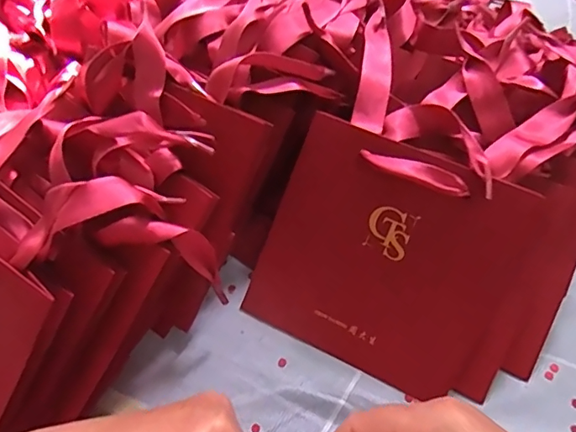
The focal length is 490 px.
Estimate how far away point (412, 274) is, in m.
0.296
